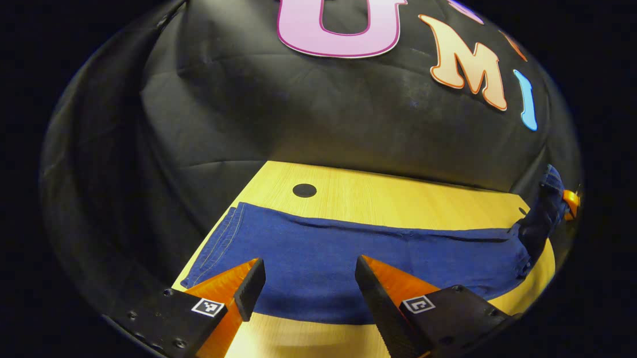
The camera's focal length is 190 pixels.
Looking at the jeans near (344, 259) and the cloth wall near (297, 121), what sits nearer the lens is the jeans.
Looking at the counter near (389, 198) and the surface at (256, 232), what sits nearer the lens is the surface at (256, 232).
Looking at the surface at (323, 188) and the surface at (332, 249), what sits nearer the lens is the surface at (332, 249).
